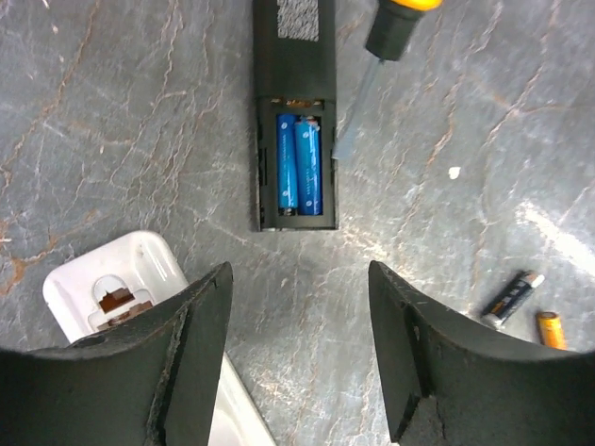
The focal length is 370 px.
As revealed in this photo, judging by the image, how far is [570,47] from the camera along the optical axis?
22.5 cm

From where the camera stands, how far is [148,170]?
166 millimetres

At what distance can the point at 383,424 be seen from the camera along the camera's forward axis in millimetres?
191

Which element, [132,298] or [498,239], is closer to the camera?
[132,298]

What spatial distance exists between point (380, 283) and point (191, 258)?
0.291ft

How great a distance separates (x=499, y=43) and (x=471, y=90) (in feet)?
0.12

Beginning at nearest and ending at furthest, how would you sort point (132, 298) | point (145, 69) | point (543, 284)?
point (132, 298)
point (145, 69)
point (543, 284)

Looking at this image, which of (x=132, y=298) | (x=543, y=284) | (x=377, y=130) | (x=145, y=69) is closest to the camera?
(x=132, y=298)

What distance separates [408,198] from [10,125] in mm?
185

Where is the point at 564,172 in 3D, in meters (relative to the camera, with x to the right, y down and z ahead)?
(0.164, -0.031, 0.222)

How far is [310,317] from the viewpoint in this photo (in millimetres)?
183

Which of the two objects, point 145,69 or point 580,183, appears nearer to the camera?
point 145,69

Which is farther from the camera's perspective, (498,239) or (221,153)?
(498,239)

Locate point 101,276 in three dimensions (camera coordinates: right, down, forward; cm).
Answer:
(-7.5, 2.1, 14.2)

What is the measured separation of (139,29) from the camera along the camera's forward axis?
0.17m

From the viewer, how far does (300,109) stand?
0.17 metres

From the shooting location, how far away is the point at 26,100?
0.15 metres

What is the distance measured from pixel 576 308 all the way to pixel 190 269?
23.0 cm

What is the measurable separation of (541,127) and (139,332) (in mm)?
242

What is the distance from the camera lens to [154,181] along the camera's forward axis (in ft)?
0.55

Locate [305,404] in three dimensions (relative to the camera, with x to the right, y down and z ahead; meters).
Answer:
(0.004, 0.090, 0.182)

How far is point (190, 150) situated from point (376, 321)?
111mm

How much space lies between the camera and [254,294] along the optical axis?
6.95 inches
